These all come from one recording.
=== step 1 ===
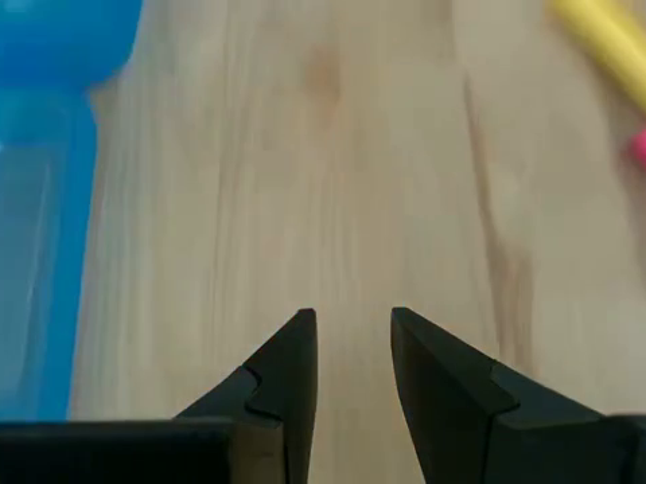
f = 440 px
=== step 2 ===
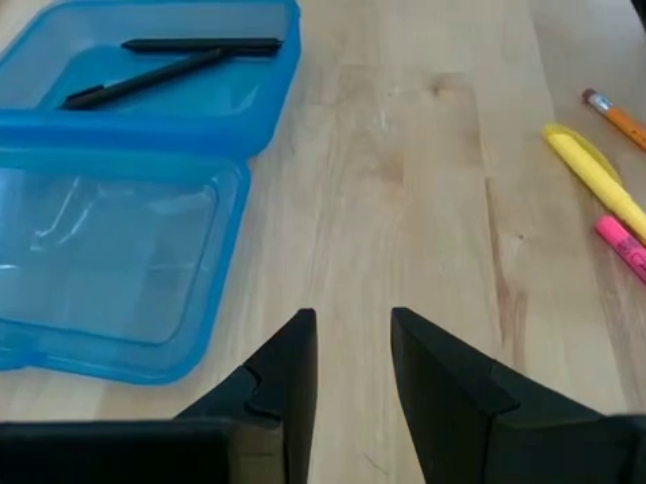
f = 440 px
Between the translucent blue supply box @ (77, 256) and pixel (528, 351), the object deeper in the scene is the translucent blue supply box @ (77, 256).
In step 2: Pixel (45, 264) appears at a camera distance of 24.4 cm.
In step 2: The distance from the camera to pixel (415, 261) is 22.5 cm.
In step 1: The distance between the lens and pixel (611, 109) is 15.2 cm.
